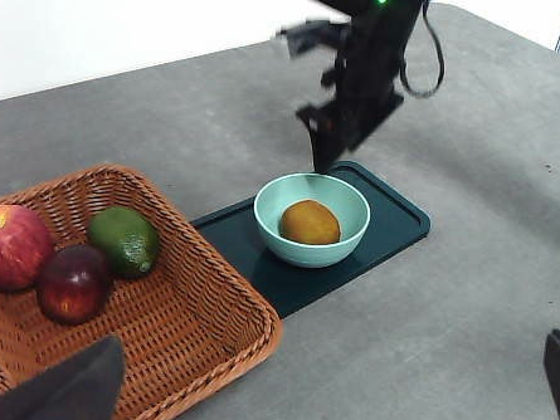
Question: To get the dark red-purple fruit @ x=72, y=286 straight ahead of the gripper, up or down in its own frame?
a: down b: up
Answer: a

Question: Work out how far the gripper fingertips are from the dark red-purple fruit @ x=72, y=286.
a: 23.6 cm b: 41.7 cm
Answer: b

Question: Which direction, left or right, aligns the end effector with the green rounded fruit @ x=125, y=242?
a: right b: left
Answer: b

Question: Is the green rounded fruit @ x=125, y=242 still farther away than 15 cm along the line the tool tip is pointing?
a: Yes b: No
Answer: a

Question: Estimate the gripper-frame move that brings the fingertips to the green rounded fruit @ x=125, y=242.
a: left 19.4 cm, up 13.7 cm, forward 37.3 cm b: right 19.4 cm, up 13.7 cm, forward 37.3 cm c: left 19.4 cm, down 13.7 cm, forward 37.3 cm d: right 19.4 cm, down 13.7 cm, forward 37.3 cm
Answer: c

